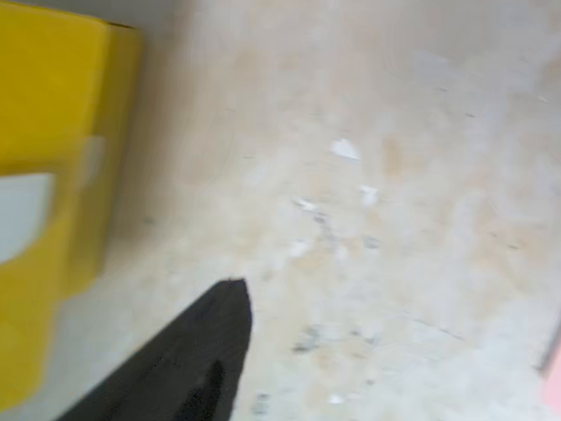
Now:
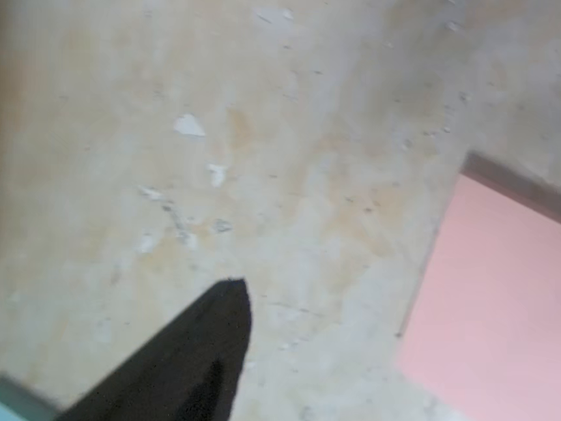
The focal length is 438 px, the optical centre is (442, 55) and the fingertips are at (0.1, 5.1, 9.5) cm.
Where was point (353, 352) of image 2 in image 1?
[490, 377]
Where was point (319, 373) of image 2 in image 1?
[456, 392]
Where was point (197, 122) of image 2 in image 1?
[353, 146]
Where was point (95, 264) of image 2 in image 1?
[250, 260]
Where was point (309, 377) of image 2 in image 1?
[446, 393]
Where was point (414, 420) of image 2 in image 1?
out of view
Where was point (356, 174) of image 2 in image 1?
[502, 213]
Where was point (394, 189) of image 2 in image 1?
[539, 232]
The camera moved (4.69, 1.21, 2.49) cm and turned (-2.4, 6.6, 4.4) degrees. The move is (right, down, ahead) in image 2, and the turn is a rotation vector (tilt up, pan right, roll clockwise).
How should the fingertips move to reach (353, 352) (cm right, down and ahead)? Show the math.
Same point in image 1: (490, 377)
Lens distortion: small
Corrected for the turn = (490, 377) rotated by (2.4, -6.6, -4.4) degrees = (462, 344)
Shift in x = 462 - 353 = 109 px
Pixels from centre = 462 - 442 = 20 px
Depth = (focal length · move right - pixels from centre · move ahead) / shift = (438 · 4.69 - 20 · 2.49) / 109 = (2054.22 - 49.8) / 109 = 2004.42 / 109 = 18.4 cm
Right of the camera ≈ -3.7 cm
Down from the camera ≈ 11.7 cm
Offset = (right, down, depth) - fingertips = (-3.7, 11.7, 18.4) - (0.1, 5.1, 9.5) = (-3.8, 6.6, 8.9) cm
Between the fingers? no
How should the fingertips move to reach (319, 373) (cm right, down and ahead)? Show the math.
Same point in image 1: (456, 392)
Lens distortion: small
Corrected for the turn = (456, 392) rotated by (2.4, -6.6, -4.4) degrees = (430, 364)
Shift in x = 430 - 319 = 111 px
Pixels from centre = 430 - 442 = -12 px
Depth = (focal length · move right - pixels from centre · move ahead) / shift = (438 · 4.69 - (-12) · 2.49) / 111 = (2054.22 - (-29.88)) / 111 = 2084.1 / 111 = 18.8 cm
Right of the camera ≈ -5.3 cm
Down from the camera ≈ 12.8 cm
Offset = (right, down, depth) - fingertips = (-5.3, 12.8, 18.8) - (0.1, 5.1, 9.5) = (-5.4, 7.7, 9.3) cm
Between the fingers? no
